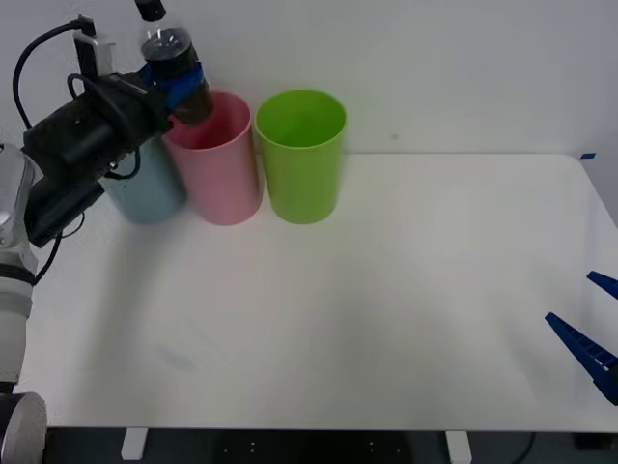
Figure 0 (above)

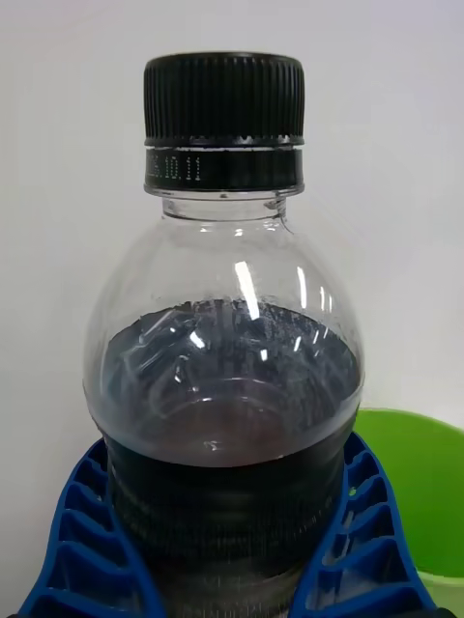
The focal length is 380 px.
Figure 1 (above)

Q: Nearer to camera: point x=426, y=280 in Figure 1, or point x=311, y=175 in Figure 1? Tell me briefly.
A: point x=311, y=175 in Figure 1
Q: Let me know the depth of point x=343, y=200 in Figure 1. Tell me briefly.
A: Approximately 36.4 cm.
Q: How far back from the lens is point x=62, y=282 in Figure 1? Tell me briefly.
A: 25.4 cm or so.
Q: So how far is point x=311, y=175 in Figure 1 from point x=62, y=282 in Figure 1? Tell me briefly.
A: ~22.7 cm
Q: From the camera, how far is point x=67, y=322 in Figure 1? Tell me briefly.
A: The camera is 26.3 cm from point x=67, y=322 in Figure 1.
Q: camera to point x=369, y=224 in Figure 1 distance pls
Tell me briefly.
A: It's 39.2 cm away.
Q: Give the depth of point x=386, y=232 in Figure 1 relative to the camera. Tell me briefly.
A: 40.8 cm or so.
